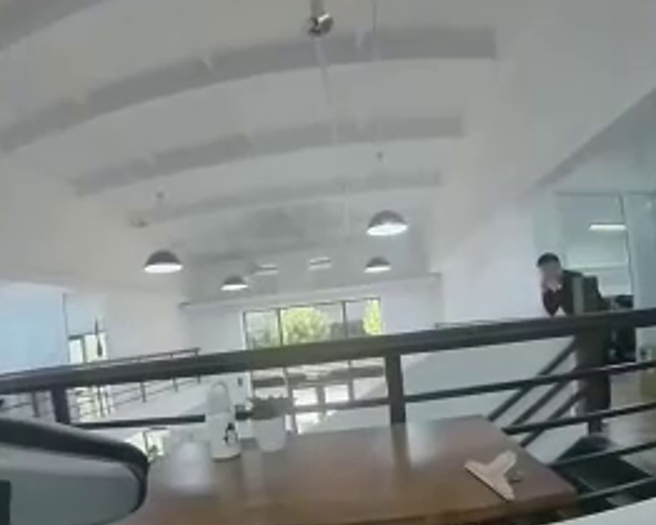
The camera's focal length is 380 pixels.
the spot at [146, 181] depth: 5.27 meters.
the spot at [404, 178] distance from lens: 5.90 meters.
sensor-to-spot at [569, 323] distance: 1.22 meters.
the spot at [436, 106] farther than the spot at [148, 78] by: 0.75 meters.
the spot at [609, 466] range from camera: 1.79 meters.
